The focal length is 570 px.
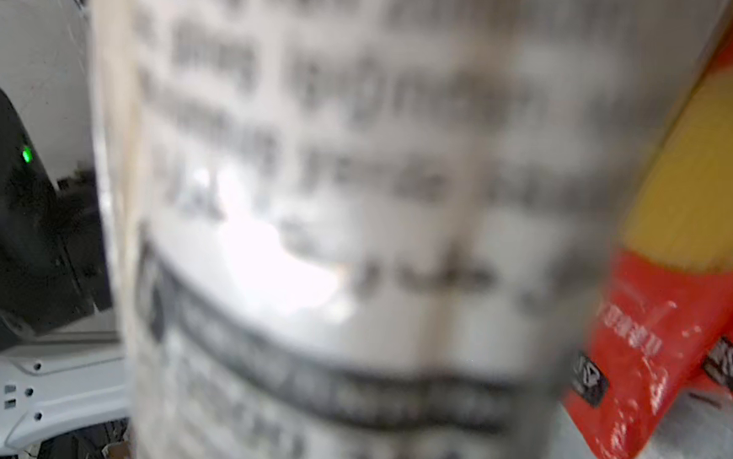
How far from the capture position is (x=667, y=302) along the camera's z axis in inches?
13.34

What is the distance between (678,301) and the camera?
13.18 inches

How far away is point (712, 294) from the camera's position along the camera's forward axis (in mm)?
325

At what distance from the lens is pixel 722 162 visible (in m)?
0.331

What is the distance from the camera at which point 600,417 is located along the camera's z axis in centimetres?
35.6

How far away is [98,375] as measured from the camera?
40.3 centimetres

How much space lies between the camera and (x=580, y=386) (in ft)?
1.215

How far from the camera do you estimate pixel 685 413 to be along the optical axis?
0.371m
